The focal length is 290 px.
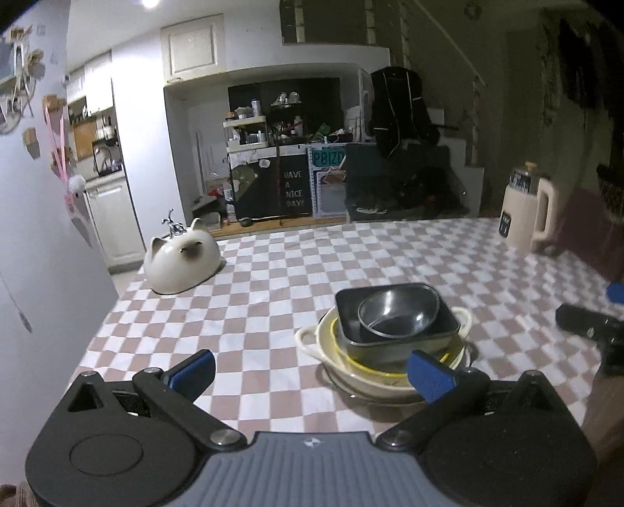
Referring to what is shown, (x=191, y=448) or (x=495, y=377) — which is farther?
(x=495, y=377)

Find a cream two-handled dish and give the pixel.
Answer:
(308, 343)

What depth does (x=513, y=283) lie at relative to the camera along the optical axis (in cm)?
50.8

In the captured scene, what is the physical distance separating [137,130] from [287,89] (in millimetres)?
1204

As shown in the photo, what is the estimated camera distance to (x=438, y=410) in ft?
0.228

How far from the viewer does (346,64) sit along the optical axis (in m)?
1.653

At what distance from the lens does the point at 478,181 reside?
7.108 ft

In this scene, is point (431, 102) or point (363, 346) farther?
point (431, 102)

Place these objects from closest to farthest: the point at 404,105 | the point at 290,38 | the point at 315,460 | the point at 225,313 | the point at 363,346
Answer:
the point at 315,460 → the point at 363,346 → the point at 225,313 → the point at 290,38 → the point at 404,105

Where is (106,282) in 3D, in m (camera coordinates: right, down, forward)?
(-0.942, -0.010, 1.102)

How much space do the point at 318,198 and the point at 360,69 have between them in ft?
3.505

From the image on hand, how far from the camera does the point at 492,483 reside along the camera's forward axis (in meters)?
0.038

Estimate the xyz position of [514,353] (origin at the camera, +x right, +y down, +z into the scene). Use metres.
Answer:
(0.312, 0.105, 0.359)

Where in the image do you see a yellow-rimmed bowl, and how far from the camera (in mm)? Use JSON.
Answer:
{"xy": [373, 374], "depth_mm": 290}

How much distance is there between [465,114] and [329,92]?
3.777ft

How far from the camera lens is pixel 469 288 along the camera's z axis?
0.510m

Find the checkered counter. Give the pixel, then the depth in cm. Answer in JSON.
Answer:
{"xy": [273, 296], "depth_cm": 52.9}

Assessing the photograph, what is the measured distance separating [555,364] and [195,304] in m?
0.631

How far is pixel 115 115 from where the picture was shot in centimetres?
160.4

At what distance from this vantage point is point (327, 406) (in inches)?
12.88

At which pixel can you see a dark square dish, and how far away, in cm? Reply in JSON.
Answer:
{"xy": [349, 317], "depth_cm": 32.8}
